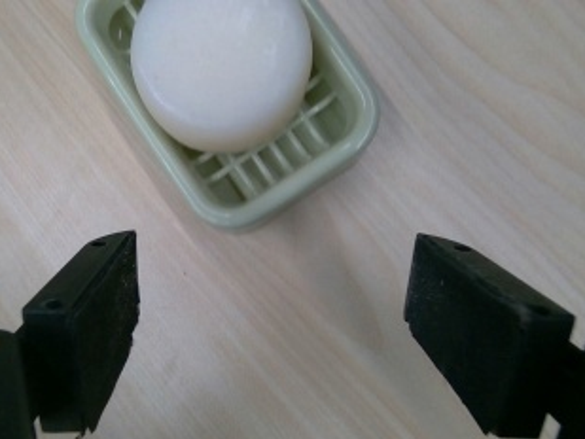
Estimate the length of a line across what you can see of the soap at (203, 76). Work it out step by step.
Physical size: about 6.2 cm
Opposite edges: (133, 76), (307, 76)
Apparent size = 307 - 133 = 174 px
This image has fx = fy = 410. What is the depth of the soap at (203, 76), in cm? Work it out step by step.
Distance = focal length * physical size / apparent size = 410 * 6.2 / 174 = 14.6 cm
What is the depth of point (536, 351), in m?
0.065
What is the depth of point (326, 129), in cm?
17.7
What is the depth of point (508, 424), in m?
0.070
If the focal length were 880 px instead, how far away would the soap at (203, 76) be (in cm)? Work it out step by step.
Distance = focal length * physical size / apparent size = 880 * 6.2 / 174 = 31.4 cm
